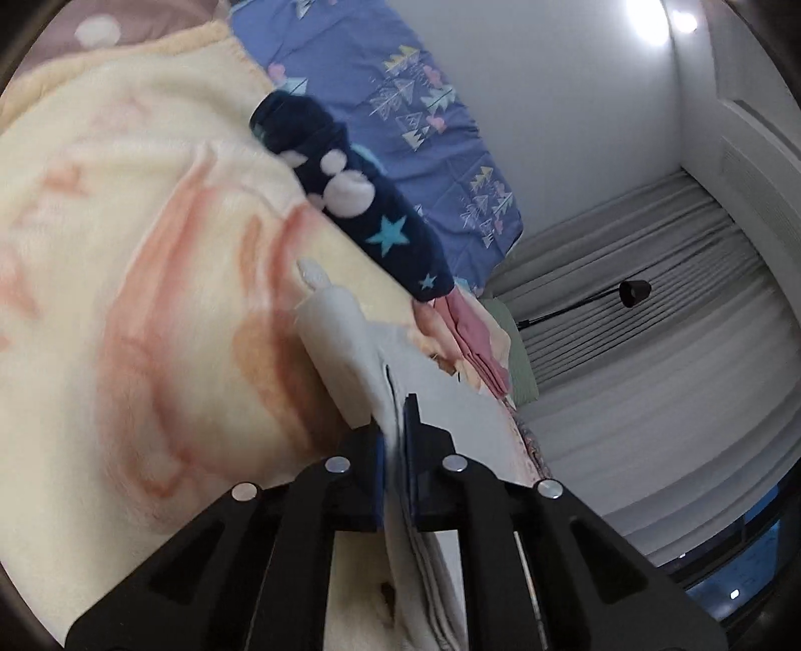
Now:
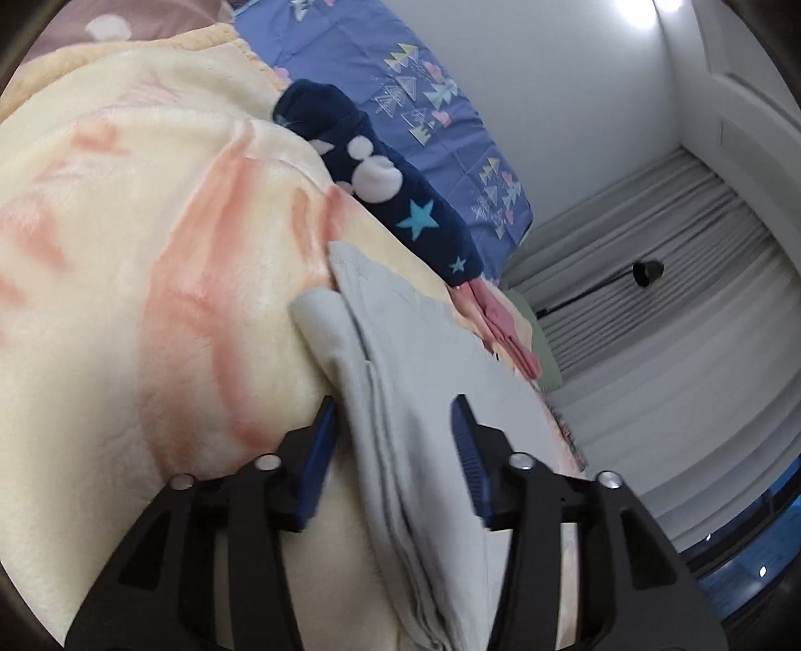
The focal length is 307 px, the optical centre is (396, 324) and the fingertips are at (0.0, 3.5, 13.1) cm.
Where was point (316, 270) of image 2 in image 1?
[258, 303]
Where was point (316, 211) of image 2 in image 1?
[269, 239]
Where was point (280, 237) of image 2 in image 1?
[224, 273]
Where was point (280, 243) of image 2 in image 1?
[223, 279]
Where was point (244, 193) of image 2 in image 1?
[194, 228]
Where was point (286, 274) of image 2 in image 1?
[224, 311]
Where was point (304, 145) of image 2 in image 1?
[272, 162]
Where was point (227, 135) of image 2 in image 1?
[186, 164]
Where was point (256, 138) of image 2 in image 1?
[217, 163]
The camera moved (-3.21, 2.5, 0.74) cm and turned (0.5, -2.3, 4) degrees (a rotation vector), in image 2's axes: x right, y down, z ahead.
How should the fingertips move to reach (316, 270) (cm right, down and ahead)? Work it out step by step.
In image 1: (258, 303)
Lens distortion: small
With the camera's turn undone = (258, 303) rotated by (-0.5, 2.3, -4) degrees = (272, 315)
Disparity in y = 315 - 270 = 45 px
Pixels from centre = 315 - 324 = -9 px
Depth = (focal length * move down - pixels from centre * move ahead) / disparity = (307 * 2.5 - (-9) * 0.74) / 45 = (767.5 - (-6.66)) / 45 = 774.16 / 45 = 17.2 cm
Right of the camera ~ -4.6 cm
Down from the camera ~ -3.2 cm
Offset = (right, down, depth) - fingertips = (-4.6, -3.2, 17.2) - (0.0, 3.5, 13.1) = (-4.6, -6.7, 4.1) cm
If I closed now, would that point be between the fingertips? no
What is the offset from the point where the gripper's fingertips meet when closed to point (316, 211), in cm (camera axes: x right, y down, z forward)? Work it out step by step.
In image 1: (269, 239)
Lens distortion: small
With the camera's turn undone = (269, 239) rotated by (-0.5, 2.3, -4) degrees = (278, 252)
Disparity in y = 252 - 211 = 41 px
Pixels from centre = 252 - 324 = -72 px
Depth = (focal length * move down - pixels from centre * move ahead) / disparity = (307 * 2.5 - (-72) * 0.74) / 41 = (767.5 - (-53.28)) / 41 = 820.78 / 41 = 20.0 cm
Right of the camera ~ -5.6 cm
Down from the camera ~ -7.9 cm
Offset = (right, down, depth) - fingertips = (-5.6, -7.9, 20.0) - (0.0, 3.5, 13.1) = (-5.6, -11.4, 6.9) cm
If I closed now, would that point be between the fingertips? no
